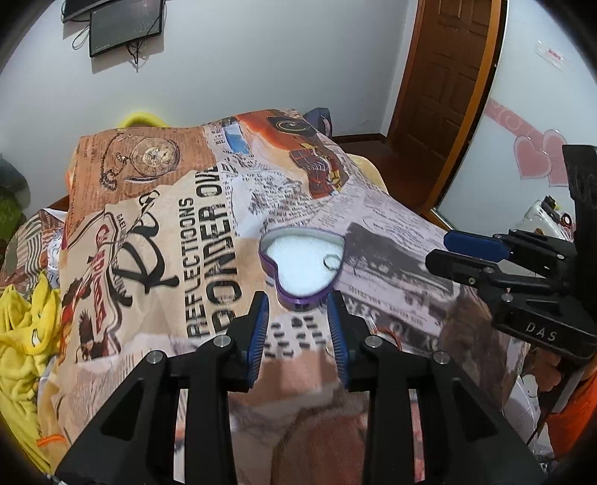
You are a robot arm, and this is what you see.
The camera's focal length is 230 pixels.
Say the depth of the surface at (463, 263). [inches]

5 inches.

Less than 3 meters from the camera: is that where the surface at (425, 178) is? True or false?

True.

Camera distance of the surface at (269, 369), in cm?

18 centimeters.

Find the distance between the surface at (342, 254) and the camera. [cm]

25 centimeters.

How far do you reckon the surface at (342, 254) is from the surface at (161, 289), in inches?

8 inches.

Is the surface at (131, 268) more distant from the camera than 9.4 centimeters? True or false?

True.

